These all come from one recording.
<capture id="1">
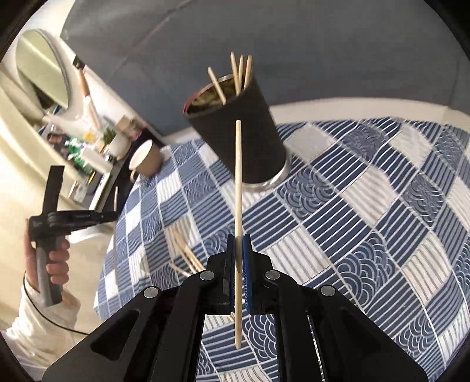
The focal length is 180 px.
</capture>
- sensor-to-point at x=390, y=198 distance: 186 millimetres.
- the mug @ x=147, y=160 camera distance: 448 millimetres.
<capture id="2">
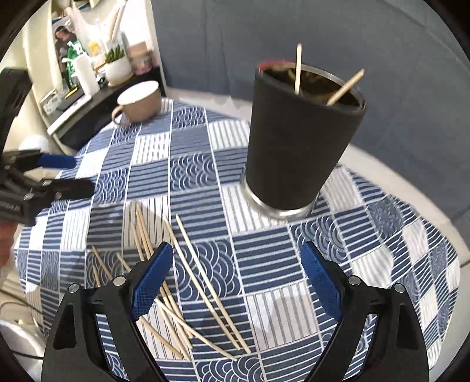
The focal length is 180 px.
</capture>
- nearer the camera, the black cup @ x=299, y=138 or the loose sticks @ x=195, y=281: The black cup.
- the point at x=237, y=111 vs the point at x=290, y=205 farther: The point at x=237, y=111.
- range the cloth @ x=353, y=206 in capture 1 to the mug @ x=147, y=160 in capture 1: 479 millimetres.
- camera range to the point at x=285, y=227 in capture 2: 226 millimetres.
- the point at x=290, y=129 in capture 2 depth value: 128 millimetres.
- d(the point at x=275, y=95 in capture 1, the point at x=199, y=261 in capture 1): 376 millimetres.
